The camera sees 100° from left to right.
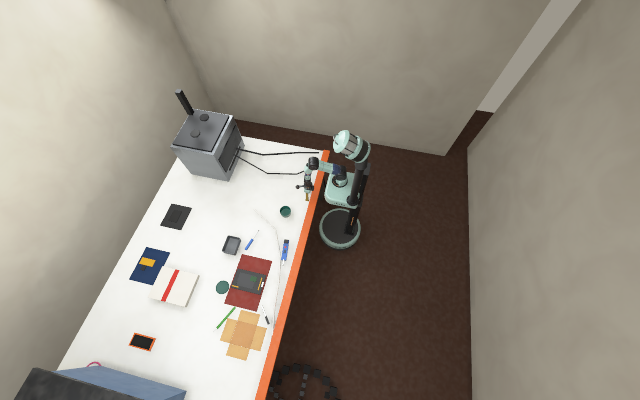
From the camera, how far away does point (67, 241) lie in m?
2.022

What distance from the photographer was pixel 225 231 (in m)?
2.124

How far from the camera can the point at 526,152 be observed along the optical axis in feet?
7.324

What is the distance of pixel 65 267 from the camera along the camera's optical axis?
6.716 ft

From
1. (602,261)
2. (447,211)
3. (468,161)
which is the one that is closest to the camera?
(602,261)

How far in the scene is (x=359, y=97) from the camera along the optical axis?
2914 mm

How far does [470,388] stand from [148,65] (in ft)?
13.078

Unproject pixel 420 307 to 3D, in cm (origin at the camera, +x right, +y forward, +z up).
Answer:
(96.9, 261.6, -103.6)

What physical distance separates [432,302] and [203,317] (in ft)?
6.738

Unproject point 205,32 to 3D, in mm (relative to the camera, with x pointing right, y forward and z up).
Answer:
(-1116, 2644, 1632)

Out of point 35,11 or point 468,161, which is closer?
point 35,11

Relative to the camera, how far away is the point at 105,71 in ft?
6.720

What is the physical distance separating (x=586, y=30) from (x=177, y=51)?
3.390 m

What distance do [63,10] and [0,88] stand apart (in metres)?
0.634

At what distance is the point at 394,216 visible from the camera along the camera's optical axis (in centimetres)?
304.7

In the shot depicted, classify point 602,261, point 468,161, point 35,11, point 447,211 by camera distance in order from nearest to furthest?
point 602,261 → point 35,11 → point 447,211 → point 468,161

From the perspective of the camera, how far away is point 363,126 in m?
3.281

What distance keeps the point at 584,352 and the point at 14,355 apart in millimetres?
3458

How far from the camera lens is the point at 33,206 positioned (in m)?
1.757

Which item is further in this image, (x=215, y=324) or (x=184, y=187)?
(x=184, y=187)

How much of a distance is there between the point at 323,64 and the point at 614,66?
6.795 ft

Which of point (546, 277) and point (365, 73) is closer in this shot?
point (546, 277)

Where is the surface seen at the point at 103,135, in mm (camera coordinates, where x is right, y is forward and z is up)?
(-1704, 2136, 508)
